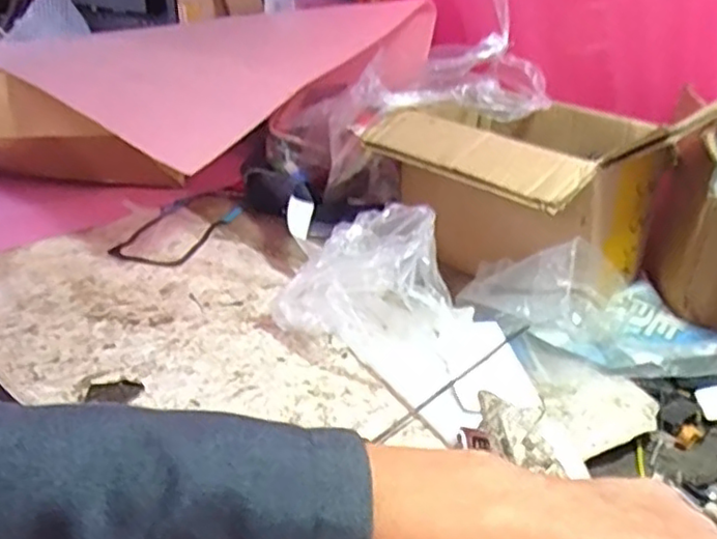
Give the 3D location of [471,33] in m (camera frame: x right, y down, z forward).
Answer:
(0.122, -0.252, 0.741)

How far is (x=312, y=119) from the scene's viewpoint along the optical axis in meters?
0.75

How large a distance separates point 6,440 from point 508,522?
0.596 ft

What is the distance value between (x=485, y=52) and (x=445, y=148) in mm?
127

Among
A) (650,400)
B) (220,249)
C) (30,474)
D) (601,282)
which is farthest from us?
(220,249)

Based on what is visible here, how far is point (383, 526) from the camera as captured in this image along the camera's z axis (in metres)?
0.24

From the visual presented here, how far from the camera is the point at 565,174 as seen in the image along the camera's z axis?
20.36 inches

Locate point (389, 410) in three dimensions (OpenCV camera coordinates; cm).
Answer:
(2.1, 9.7, 47.5)

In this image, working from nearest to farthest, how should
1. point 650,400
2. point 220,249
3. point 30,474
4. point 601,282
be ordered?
point 30,474
point 650,400
point 601,282
point 220,249

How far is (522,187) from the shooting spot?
1.706 feet

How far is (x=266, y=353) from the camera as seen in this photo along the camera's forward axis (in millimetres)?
527

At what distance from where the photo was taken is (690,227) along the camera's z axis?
56.4 cm

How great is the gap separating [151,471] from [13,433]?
0.05 m

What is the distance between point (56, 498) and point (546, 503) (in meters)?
0.18

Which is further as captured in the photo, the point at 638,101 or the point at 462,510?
the point at 638,101

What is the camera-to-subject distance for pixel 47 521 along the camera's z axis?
0.23 m

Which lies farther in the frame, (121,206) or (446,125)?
(121,206)

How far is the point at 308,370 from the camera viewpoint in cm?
51.0

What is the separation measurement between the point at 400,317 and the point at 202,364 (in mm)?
158

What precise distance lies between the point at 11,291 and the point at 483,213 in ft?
1.50

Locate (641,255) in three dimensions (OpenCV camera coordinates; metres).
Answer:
(0.254, -0.013, 0.620)

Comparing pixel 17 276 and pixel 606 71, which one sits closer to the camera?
pixel 17 276

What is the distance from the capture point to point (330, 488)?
0.25 m
